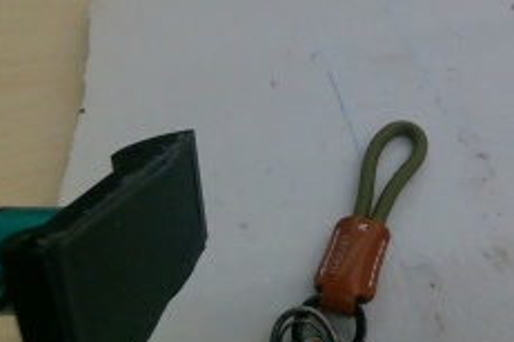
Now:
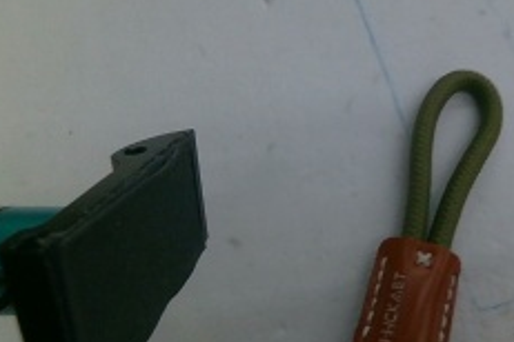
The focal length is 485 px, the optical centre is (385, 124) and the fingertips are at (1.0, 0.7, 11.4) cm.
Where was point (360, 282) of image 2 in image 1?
[324, 250]
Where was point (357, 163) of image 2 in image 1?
[326, 179]
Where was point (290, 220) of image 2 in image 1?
[279, 213]
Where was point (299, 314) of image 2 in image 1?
[281, 267]
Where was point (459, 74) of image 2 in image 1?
[398, 122]
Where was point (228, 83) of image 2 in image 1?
[243, 134]
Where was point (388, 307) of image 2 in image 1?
[337, 254]
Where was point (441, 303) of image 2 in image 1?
[373, 255]
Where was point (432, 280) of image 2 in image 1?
[368, 239]
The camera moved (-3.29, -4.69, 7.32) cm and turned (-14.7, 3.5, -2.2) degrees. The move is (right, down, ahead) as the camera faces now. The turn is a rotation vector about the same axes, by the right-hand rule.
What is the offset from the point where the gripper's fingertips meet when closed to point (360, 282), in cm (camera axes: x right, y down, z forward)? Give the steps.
In image 1: (324, 250)
Lens distortion: small
With the camera's turn undone = (324, 250) rotated by (14.7, -3.5, 2.2) degrees = (294, 120)
Parallax in y = 120 - 282 = -162 px
Pixels from centre = 120 - 124 = -4 px
Depth = (focal length * move down - pixels from centre * move ahead) / parallax = (485 * (-4.69) - (-4) * 7.32) / (-162) = (-2274.65 - (-29.28)) / (-162) = -2245.37 / (-162) = 13.9 cm
Right of the camera = (x - centre x) * depth / focal length = (360 - 385) * 13.9 / 485 = -0.7 cm
Down from the camera = (y - centre y) * depth / focal length = (282 - 124) * 13.9 / 485 = 4.5 cm
From the fingertips = (right, down, depth) - fingertips = (-0.7, 4.5, 13.9) - (1.0, 0.7, 11.4) = (-1.7, 3.8, 2.5) cm
Would the fingertips close on that exact spot? no
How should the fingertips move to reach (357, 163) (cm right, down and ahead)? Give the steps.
In image 1: (326, 179)
Lens distortion: small
With the camera's turn undone = (326, 179) rotated by (14.7, -3.5, 2.2) degrees = (295, 51)
Parallax in y = 51 - 163 = -112 px
Pixels from centre = 51 - 124 = -73 px
Depth = (focal length * move down - pixels from centre * move ahead) / parallax = (485 * (-4.69) - (-73) * 7.32) / (-112) = (-2274.65 - (-534.36)) / (-112) = -1740.29 / (-112) = 15.5 cm
Right of the camera = (x - centre x) * depth / focal length = (357 - 385) * 15.5 / 485 = -0.9 cm
Down from the camera = (y - centre y) * depth / focal length = (163 - 124) * 15.5 / 485 = 1.2 cm
From the fingertips = (right, down, depth) - fingertips = (-0.9, 1.2, 15.5) - (1.0, 0.7, 11.4) = (-1.9, 0.5, 4.1) cm
Would the fingertips close on that exact spot? no
